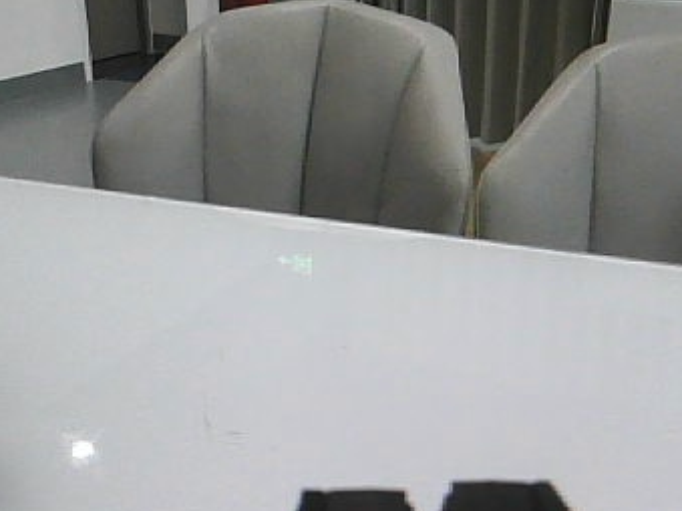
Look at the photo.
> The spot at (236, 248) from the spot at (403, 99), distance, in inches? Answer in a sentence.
Measured in 3D, the distance from the spot at (236, 248) to the spot at (403, 99) is 15.2 inches.
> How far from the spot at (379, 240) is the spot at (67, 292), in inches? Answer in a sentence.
The 3D distance between the spot at (67, 292) and the spot at (379, 240) comes to 11.0 inches.
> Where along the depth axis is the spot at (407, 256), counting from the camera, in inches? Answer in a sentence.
The camera sees the spot at (407, 256) at a depth of 34.6 inches.
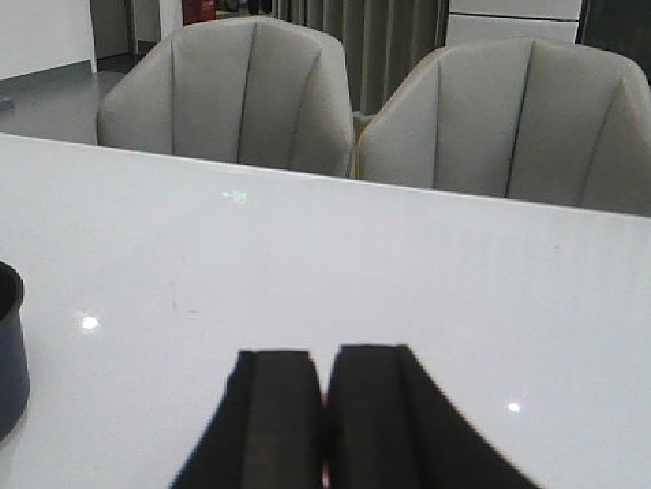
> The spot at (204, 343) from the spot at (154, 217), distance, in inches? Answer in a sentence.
Measured in 3D, the distance from the spot at (204, 343) to the spot at (154, 217) is 11.0 inches.
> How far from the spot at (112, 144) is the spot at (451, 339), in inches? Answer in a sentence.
The 3D distance between the spot at (451, 339) and the spot at (112, 144) comes to 33.2 inches.
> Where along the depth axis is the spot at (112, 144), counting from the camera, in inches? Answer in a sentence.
The camera sees the spot at (112, 144) at a depth of 47.5 inches.
